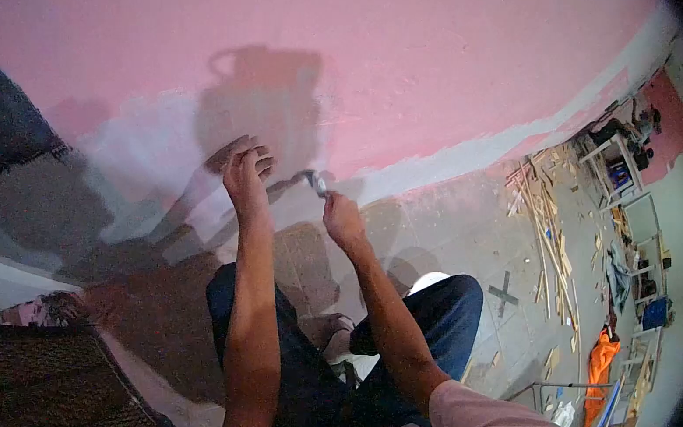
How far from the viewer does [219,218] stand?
2.400 feet

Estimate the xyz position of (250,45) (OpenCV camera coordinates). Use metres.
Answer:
(-0.102, -0.201, 0.259)

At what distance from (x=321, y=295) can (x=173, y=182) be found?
774mm

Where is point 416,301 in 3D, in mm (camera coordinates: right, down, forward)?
(189, 215, 620)

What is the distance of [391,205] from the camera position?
133.2cm

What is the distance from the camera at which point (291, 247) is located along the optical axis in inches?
44.36

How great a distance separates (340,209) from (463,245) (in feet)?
3.764

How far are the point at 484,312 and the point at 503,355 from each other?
0.323m

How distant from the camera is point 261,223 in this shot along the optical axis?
14.58 inches

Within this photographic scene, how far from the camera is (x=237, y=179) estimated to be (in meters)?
0.369

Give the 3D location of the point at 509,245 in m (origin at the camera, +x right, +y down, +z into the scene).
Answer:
(1.138, 0.207, 1.549)

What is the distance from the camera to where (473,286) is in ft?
2.021

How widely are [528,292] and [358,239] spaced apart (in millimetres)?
1723

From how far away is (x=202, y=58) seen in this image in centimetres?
24.7

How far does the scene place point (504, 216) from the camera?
163.6cm

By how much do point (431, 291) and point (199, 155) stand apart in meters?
0.606

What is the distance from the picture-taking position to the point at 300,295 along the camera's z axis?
41.57 inches
